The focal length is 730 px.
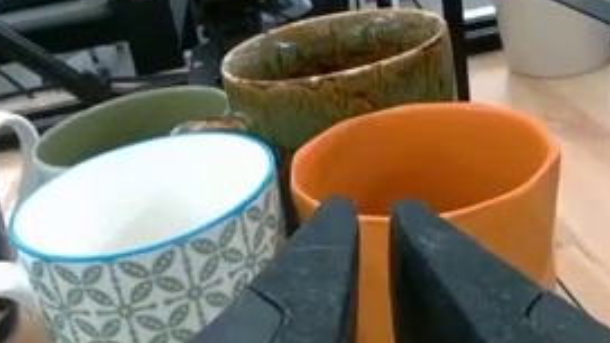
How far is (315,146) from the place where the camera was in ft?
0.88

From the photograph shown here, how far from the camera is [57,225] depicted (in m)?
0.24

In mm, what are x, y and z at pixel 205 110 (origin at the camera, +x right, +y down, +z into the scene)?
(-52, -32, 377)

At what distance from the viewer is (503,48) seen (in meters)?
0.78

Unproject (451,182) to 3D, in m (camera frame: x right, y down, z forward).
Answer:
(0.057, 0.004, 0.285)

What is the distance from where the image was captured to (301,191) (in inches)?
9.78

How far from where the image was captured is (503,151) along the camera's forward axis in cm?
26.5

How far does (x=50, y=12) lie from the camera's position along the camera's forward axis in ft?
3.75

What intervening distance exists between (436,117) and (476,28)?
57.9 cm

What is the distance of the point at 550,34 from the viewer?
65.7cm

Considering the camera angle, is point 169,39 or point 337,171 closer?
point 337,171

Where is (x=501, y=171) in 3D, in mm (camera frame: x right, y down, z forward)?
(72, -1, 267)

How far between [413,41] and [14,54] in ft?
1.72

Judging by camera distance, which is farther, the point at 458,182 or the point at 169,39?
the point at 169,39

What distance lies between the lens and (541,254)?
23.0 centimetres

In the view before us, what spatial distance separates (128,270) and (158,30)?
0.95m

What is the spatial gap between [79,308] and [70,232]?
34mm

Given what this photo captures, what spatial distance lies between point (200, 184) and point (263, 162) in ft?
0.09

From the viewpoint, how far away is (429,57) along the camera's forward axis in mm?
292

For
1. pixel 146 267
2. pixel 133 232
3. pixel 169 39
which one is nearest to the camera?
pixel 146 267

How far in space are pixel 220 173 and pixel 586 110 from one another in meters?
0.44

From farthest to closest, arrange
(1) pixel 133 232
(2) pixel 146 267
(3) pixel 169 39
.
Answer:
1. (3) pixel 169 39
2. (1) pixel 133 232
3. (2) pixel 146 267
